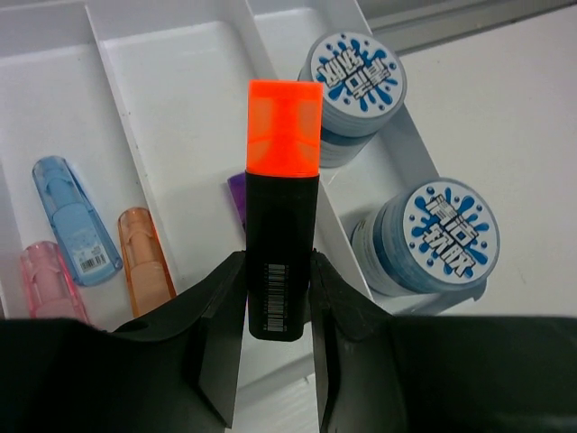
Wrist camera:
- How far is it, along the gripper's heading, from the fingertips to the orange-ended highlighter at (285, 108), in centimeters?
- 1.9cm
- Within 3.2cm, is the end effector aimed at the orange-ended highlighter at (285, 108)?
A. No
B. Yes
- A. No
